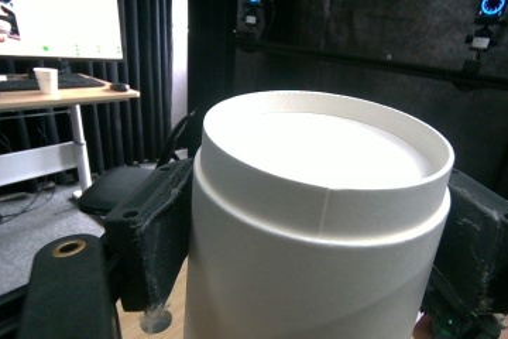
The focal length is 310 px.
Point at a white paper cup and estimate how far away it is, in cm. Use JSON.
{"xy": [322, 194], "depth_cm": 5.6}
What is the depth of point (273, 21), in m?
1.34
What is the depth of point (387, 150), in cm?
8.4
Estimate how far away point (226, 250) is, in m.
0.07
